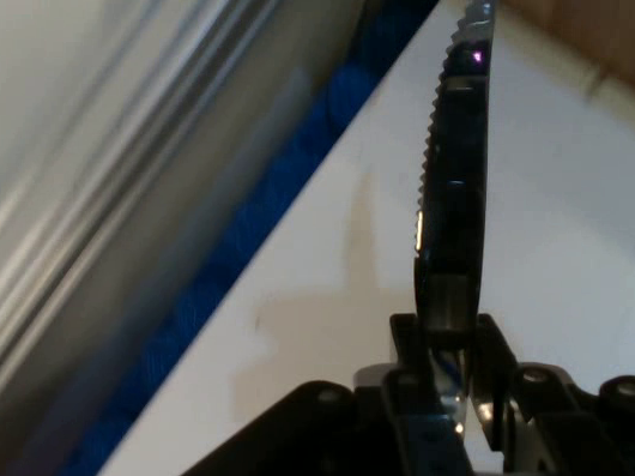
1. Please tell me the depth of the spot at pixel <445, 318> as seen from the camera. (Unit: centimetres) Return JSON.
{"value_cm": 16.8}
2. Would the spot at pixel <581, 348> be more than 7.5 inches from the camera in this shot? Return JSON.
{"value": true}
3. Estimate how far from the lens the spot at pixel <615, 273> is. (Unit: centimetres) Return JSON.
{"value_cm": 38.2}
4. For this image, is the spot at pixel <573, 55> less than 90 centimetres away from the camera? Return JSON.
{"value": true}
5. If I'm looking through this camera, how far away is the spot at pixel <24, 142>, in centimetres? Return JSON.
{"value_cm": 51.0}
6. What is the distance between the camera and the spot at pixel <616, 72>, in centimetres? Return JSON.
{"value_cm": 39.2}
